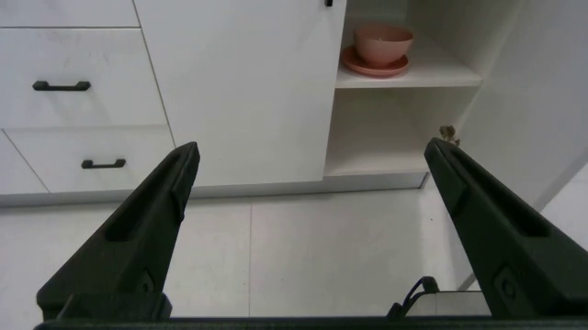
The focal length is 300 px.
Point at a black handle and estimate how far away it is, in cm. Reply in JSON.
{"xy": [41, 86], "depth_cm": 61.7}
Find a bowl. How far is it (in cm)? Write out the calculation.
Location: (390, 49)
Opposite edges: (356, 45), (410, 45)
Span in pixels = 410 - 356 = 54 px
Physical span ≈ 12.8 cm
Depth = focal length * physical span / span in pixels = 300 * 12.8 / 54 = 71.1 cm
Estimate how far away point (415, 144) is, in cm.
98.3
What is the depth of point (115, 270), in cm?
6.9
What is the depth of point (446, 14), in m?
0.856
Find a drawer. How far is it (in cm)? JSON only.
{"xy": [60, 56], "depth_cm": 59.6}
